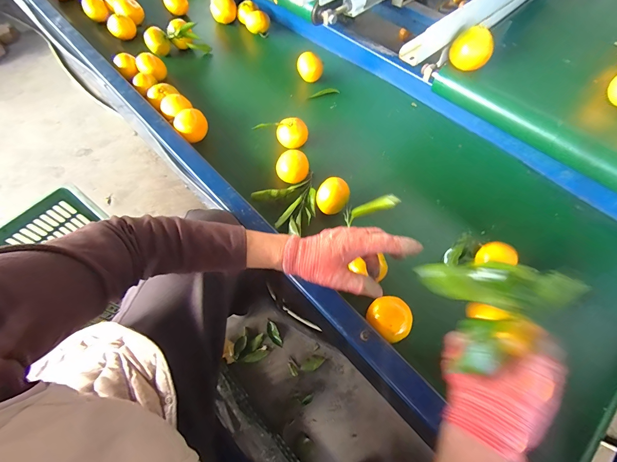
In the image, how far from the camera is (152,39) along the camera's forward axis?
2.347 feet

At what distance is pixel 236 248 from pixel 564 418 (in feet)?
1.763

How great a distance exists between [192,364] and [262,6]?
0.941 meters

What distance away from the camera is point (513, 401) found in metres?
0.278

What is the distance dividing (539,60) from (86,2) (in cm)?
107.1

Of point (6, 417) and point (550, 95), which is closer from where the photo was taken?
point (6, 417)

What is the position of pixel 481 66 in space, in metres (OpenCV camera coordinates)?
(0.289, -0.274, 0.489)

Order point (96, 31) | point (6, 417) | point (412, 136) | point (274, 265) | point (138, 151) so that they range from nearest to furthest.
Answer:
1. point (6, 417)
2. point (274, 265)
3. point (412, 136)
4. point (96, 31)
5. point (138, 151)

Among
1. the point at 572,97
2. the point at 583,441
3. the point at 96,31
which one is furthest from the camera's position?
the point at 96,31

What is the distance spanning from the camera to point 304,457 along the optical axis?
2.278ft

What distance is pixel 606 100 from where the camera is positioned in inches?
18.19

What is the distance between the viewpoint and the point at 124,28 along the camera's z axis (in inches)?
30.30

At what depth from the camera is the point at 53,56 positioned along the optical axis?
5.136 feet

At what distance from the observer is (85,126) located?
133.5cm

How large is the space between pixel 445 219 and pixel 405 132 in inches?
8.91

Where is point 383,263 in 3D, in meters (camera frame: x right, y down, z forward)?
(0.120, 0.052, 0.471)

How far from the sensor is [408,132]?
655 mm

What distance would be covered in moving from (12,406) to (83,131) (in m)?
1.517

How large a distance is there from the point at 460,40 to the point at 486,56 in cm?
4.9

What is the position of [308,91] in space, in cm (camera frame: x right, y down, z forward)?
(0.1, -33.7, 70.5)

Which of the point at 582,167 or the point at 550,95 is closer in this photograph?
the point at 582,167

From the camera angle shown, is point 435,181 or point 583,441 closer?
point 583,441

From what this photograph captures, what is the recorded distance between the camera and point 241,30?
0.846 metres
